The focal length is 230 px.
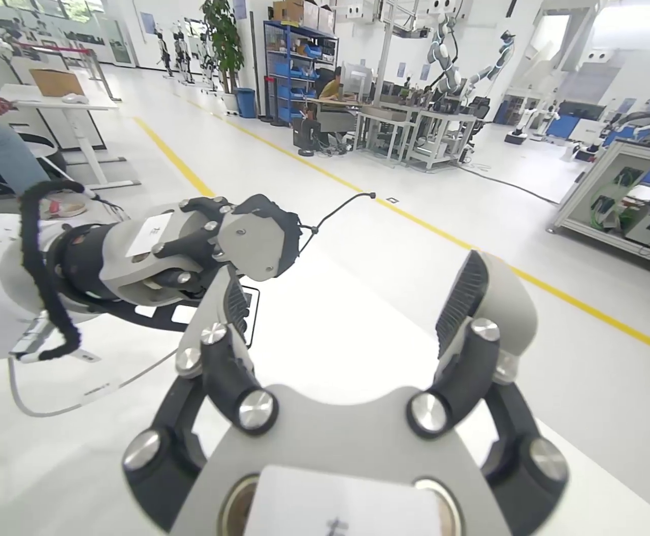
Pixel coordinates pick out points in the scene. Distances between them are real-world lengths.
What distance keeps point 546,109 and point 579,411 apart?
681.7 centimetres

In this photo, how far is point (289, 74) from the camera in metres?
4.263

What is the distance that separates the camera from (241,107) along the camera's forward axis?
4.837 metres

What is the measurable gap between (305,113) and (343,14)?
119.40 inches

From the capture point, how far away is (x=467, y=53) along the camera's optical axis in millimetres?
4715

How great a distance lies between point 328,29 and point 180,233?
5.892 metres

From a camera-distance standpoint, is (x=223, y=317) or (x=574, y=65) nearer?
(x=223, y=317)

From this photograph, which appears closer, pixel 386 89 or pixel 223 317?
pixel 223 317

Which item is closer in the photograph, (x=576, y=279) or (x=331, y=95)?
(x=576, y=279)

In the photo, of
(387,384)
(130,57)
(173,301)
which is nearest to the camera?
(173,301)

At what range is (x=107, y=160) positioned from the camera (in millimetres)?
2465

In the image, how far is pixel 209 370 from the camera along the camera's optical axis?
6.9 cm

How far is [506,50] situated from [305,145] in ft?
10.678

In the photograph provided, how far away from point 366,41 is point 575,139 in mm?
4958

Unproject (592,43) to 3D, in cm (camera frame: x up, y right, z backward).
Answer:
(400.3, 479.4, -431.3)

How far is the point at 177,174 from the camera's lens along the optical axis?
97.18 inches

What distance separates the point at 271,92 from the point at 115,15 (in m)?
4.185

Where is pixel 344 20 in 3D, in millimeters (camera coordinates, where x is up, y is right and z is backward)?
(4893, 1, -4807)

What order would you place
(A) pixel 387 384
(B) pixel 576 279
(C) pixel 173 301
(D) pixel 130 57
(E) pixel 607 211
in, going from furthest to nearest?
(D) pixel 130 57, (E) pixel 607 211, (B) pixel 576 279, (A) pixel 387 384, (C) pixel 173 301

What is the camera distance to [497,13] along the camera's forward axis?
4544 mm

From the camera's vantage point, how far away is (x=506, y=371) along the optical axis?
0.231 ft

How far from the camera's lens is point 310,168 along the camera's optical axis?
317.7 cm

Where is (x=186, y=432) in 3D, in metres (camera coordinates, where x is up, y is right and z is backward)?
(-0.052, -0.045, -0.065)
